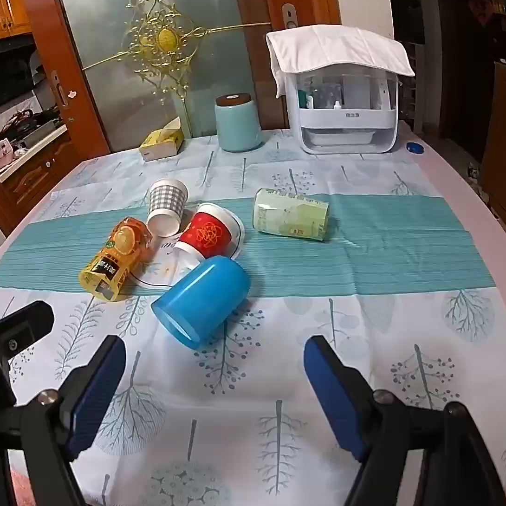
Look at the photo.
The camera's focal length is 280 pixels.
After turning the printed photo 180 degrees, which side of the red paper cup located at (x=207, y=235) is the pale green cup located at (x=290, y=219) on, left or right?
left

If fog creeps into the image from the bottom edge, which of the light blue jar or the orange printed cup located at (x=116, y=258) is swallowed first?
the orange printed cup

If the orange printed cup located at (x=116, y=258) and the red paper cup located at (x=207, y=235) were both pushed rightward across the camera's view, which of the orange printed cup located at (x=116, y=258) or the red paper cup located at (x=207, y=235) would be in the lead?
the red paper cup

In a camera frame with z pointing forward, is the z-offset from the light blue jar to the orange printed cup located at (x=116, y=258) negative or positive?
negative

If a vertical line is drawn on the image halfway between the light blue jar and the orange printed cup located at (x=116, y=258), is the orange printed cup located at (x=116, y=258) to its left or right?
left

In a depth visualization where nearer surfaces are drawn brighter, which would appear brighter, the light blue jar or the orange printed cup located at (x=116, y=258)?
the orange printed cup

